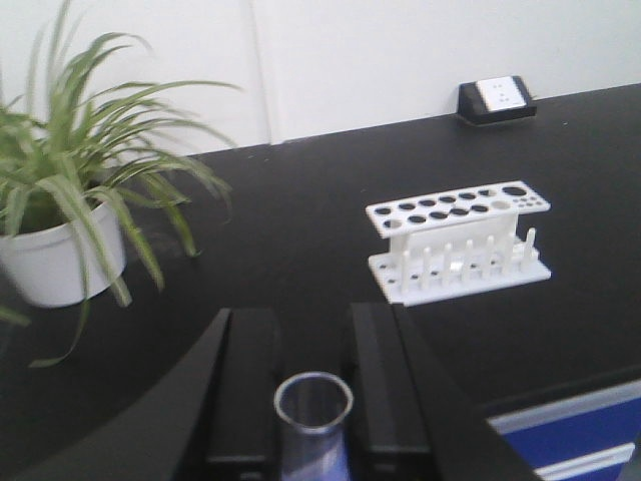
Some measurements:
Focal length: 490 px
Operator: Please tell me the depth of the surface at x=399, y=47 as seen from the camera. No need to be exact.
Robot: 106 centimetres from the camera.
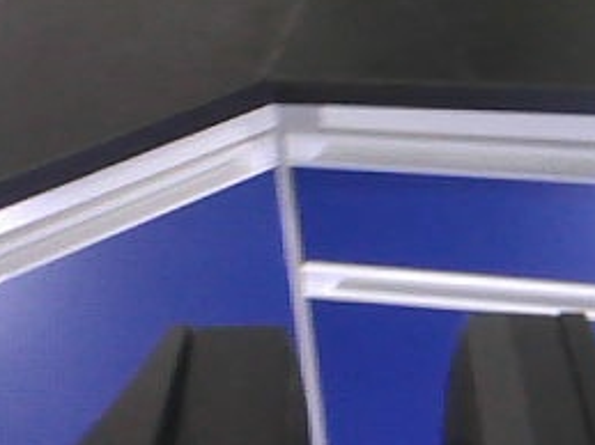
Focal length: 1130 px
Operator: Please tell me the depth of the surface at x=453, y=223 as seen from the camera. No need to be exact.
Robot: 94 centimetres from the camera.
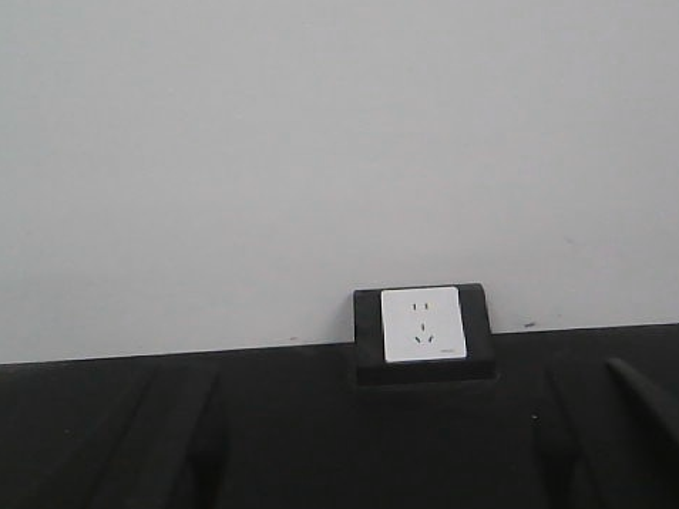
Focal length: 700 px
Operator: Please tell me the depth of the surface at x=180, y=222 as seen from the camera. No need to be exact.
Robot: 77 centimetres from the camera.
